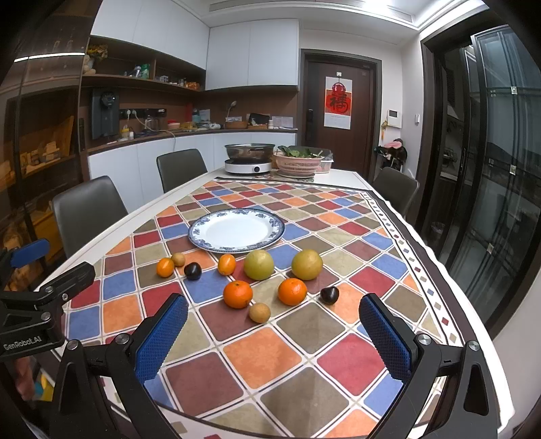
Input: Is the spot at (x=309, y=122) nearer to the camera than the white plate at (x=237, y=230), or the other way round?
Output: white plate at (x=237, y=230)
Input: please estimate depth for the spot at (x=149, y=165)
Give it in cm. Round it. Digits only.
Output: 118
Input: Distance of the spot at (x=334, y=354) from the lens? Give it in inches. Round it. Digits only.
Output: 8
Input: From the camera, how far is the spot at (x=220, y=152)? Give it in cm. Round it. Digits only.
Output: 212
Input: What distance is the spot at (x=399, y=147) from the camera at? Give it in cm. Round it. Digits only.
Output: 185
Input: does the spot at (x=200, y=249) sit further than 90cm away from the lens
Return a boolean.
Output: false
